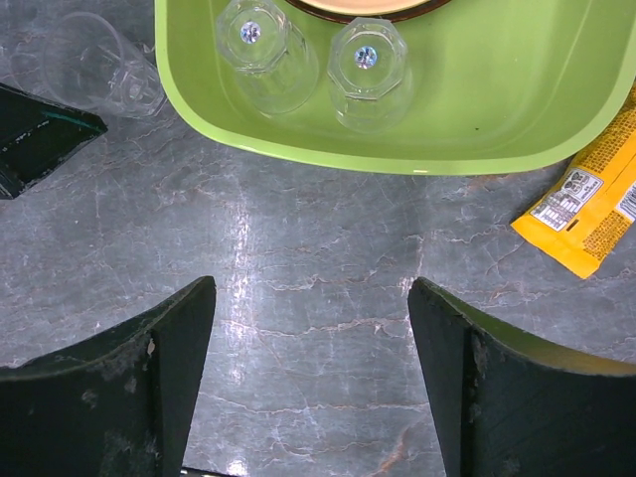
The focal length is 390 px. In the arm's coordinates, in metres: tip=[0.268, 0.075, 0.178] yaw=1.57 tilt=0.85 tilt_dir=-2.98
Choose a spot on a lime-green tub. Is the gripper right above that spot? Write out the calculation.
Lime-green tub: at (522, 79)
Spot straight below the gripper: (349, 252)
Error right in the picture: about 0.126 m
Error up in the picture: about 0.126 m
Picture right, in the arm's axes = (cos(yaw), sin(yaw)) = (cos(1.57), sin(1.57)) = (0.001, 1.000)
Picture up, in the arm's axes = (-sin(yaw), cos(yaw)) = (-1.000, 0.001)
Move = error right * picture right + error up * picture up = 0.126 * (0.001, 1.000) + 0.126 * (-1.000, 0.001) = (-0.126, 0.126) m
New position = tip + move = (0.268, 0.075) + (-0.126, 0.126) = (0.142, 0.201) m
Length of the move = sqrt((-0.126)^2 + 0.126^2) = 0.178 m
Lined up (within 0.02 m)? 0.178 >= 0.02, so no
